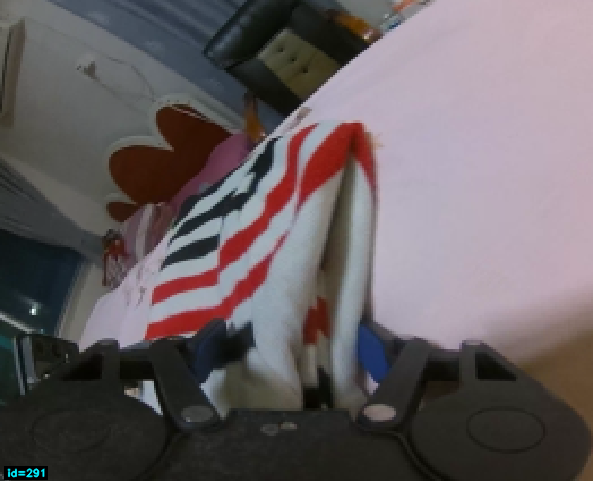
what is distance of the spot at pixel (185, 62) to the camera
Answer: ~4.0 ft
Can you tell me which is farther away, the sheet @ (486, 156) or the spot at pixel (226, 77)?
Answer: the spot at pixel (226, 77)
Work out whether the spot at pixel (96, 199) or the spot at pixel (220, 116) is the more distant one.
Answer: the spot at pixel (96, 199)
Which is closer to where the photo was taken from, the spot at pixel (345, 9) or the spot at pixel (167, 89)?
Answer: the spot at pixel (345, 9)
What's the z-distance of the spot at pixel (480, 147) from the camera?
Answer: ~0.5 ft
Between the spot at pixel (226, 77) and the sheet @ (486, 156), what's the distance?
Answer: ~4.8 ft
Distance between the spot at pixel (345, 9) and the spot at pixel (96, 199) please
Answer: ~7.3 ft
